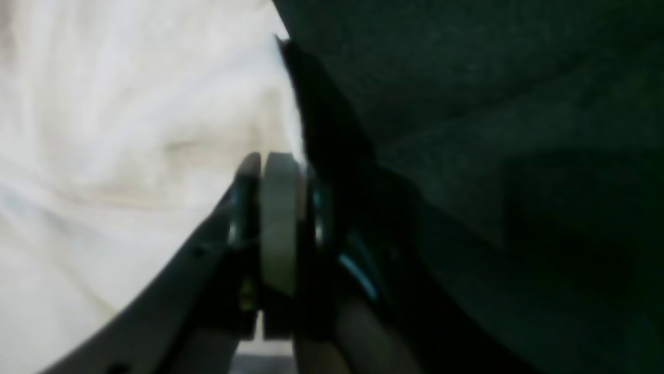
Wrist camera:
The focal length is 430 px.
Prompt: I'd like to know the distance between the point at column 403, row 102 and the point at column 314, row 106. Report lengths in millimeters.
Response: about 27 mm

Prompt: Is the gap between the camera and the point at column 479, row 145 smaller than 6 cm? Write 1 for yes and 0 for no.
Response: 0

